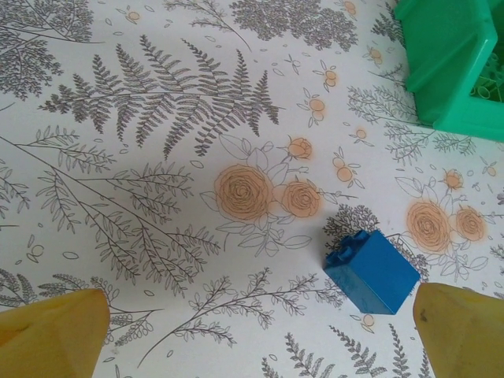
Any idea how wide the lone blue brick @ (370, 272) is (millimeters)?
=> Something like 50 millimeters.
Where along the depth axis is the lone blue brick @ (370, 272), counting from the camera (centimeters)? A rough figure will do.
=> About 18 centimeters.
